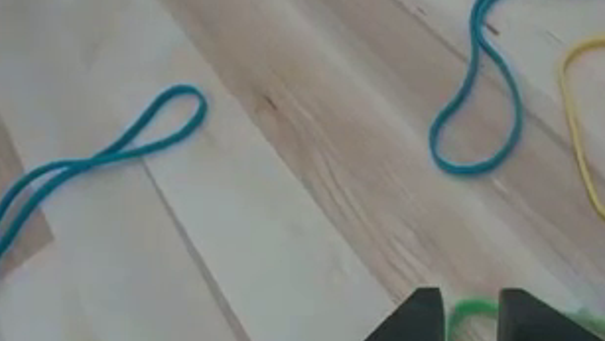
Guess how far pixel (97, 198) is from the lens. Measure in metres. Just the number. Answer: 0.27
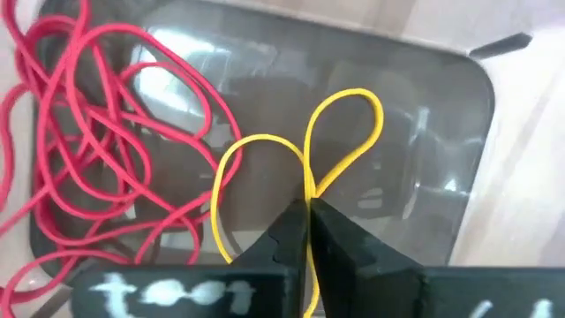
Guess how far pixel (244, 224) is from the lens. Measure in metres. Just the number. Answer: 0.13
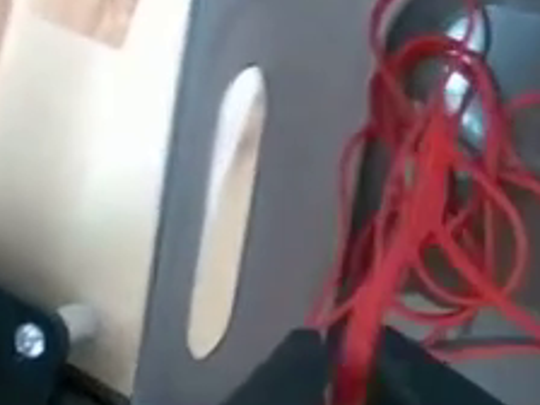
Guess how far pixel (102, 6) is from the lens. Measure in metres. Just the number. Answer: 0.23
